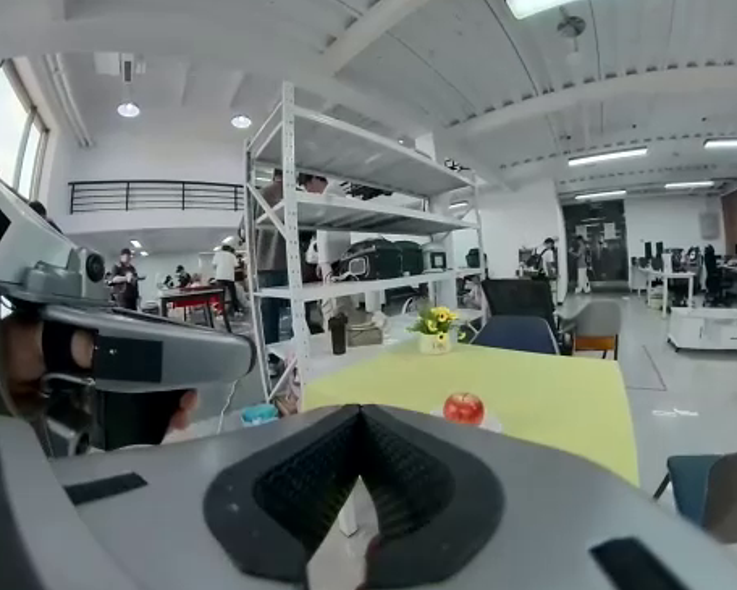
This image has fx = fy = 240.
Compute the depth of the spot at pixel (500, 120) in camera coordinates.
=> Roughly 7.7 feet from the viewpoint.
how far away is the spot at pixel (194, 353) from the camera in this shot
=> 0.3 feet.
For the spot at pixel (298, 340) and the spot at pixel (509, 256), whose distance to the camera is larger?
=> That's the spot at pixel (509, 256).
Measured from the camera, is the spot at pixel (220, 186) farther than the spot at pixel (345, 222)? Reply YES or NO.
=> YES
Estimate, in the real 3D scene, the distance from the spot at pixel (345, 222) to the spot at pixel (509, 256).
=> Close to 16.9 feet.
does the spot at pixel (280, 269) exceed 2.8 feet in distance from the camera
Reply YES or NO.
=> YES
